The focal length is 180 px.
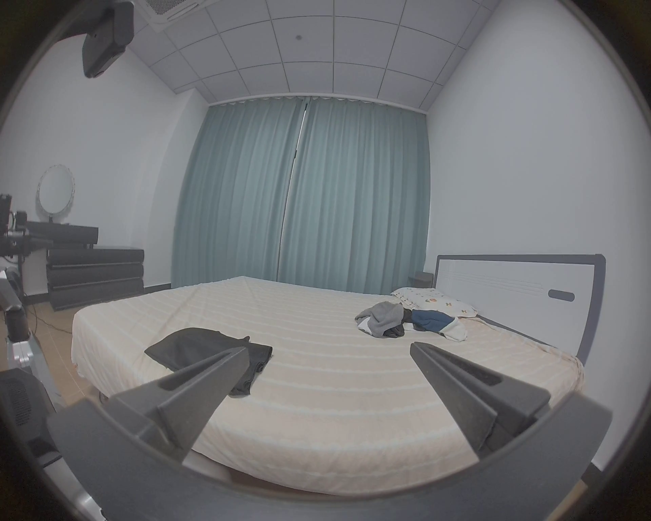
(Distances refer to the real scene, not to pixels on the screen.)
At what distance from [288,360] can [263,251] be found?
65.09 inches

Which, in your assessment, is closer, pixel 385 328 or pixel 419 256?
pixel 385 328

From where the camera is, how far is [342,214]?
191.8 cm

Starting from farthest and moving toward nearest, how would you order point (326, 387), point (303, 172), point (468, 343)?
point (303, 172) → point (468, 343) → point (326, 387)

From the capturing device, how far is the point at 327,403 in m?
0.314

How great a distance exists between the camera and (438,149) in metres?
1.630

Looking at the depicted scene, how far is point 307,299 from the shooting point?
119.9 centimetres

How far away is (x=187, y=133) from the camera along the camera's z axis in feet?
5.777

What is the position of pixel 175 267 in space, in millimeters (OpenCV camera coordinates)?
(-2121, 91, 2026)

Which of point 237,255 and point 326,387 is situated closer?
point 326,387

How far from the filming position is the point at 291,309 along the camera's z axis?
936 mm

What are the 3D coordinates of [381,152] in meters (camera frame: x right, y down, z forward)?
(0.676, -1.319, 1.876)

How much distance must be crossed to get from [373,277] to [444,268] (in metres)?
0.757

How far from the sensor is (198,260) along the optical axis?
79.03 inches

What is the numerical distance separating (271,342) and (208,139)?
2945 mm

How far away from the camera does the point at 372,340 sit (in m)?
0.656

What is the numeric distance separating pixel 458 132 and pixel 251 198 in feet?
7.777

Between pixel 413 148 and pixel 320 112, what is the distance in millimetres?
1291

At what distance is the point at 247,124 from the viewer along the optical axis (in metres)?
1.942

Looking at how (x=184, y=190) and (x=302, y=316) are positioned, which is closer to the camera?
(x=302, y=316)

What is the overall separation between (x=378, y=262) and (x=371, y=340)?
1375 millimetres

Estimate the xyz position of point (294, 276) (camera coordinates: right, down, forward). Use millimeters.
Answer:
(-353, 171, 1955)

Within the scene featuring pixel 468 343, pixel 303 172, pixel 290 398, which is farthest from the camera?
pixel 303 172
